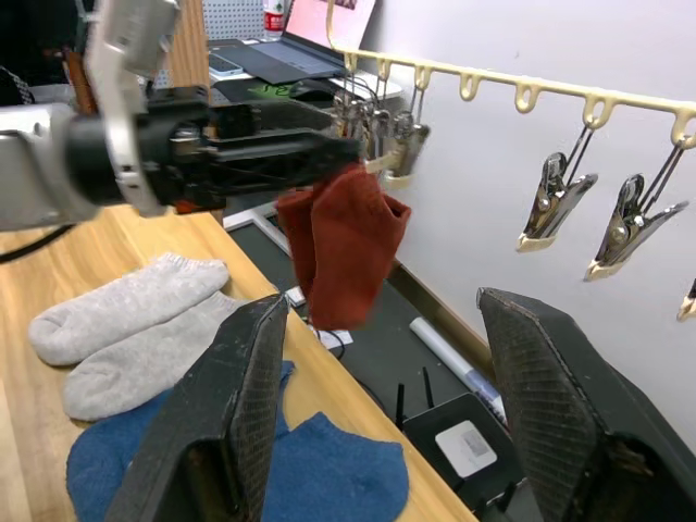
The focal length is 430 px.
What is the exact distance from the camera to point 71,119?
0.664ft

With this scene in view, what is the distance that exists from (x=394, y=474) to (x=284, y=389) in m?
0.110

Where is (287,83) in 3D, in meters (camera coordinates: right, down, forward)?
(-0.156, -0.436, 1.063)

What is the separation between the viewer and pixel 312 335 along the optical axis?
16.15 inches

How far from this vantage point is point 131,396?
320mm

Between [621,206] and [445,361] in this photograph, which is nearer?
[621,206]

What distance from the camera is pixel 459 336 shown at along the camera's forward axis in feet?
3.963

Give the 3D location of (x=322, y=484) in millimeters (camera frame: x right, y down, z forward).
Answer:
(-19, 159, 294)

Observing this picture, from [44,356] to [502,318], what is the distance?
384 mm

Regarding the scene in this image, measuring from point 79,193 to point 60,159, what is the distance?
0.019 m

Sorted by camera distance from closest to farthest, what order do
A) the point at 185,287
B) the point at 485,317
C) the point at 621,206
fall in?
1. the point at 485,317
2. the point at 621,206
3. the point at 185,287

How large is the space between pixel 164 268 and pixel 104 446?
19.8cm

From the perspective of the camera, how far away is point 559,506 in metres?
0.068

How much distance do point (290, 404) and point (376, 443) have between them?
75mm

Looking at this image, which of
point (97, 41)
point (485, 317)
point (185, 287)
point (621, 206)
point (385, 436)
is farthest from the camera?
point (185, 287)

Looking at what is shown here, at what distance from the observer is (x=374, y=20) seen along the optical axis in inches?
46.23

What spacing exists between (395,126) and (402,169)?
1.32 inches

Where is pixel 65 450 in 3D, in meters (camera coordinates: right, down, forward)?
(-0.198, 0.135, 0.292)

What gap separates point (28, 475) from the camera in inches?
10.89

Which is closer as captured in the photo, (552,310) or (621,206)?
(552,310)

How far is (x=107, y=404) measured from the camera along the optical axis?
0.313m

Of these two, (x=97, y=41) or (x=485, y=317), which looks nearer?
(x=485, y=317)

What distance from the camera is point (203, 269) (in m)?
0.457
